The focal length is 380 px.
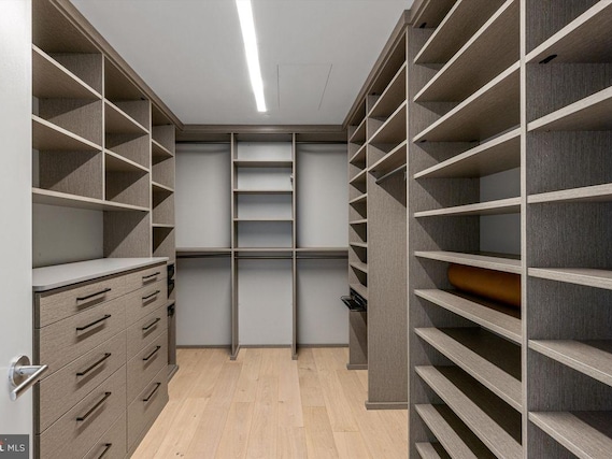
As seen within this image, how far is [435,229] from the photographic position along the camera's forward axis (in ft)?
5.88

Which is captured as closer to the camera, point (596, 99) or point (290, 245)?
point (596, 99)

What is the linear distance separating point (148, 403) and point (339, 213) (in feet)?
8.01

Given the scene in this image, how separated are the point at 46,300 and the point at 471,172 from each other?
1682 millimetres

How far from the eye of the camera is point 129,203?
271 cm

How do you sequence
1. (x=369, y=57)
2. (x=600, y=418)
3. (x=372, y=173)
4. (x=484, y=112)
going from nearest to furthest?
(x=600, y=418)
(x=484, y=112)
(x=369, y=57)
(x=372, y=173)

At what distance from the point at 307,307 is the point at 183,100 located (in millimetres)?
2259

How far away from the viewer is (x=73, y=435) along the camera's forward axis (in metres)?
1.42

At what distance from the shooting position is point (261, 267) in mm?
3885

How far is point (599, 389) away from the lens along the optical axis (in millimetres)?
900

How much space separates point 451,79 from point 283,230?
2.55 m

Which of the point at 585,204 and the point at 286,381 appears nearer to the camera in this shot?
the point at 585,204

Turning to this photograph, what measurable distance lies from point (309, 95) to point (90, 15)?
1.45 meters

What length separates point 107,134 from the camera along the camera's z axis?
2.71 metres

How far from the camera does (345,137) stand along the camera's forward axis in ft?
12.4

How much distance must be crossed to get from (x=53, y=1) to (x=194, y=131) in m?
1.96

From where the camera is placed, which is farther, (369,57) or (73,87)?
(369,57)

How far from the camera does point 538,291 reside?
915 millimetres

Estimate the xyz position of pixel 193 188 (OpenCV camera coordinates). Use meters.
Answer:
(-1.15, -0.42, 3.87)

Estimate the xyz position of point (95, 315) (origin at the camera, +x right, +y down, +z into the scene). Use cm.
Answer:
(-88, 36, 158)

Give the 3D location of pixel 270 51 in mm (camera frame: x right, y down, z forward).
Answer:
(-194, -967, 2063)

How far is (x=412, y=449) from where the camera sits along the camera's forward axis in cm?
179

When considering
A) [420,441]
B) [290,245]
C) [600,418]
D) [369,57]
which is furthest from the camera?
[290,245]
